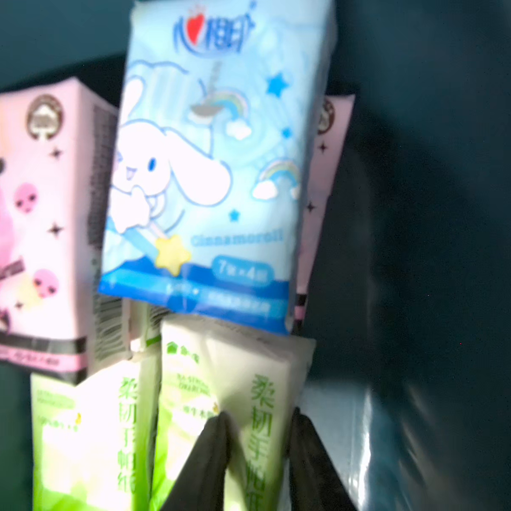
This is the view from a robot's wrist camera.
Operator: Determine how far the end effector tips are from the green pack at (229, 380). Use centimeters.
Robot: 2.2
